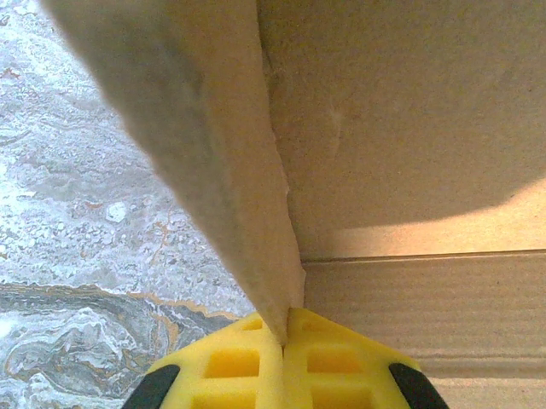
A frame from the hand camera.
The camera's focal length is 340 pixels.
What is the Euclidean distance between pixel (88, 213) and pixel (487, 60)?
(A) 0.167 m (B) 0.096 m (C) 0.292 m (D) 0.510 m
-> A
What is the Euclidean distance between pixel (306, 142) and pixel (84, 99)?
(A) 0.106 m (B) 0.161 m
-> B
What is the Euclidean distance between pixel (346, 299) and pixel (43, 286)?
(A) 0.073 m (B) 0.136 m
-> B
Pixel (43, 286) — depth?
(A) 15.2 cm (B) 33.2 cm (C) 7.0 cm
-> A
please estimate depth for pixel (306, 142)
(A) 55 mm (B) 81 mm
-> B
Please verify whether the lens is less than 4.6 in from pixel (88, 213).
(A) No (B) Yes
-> A
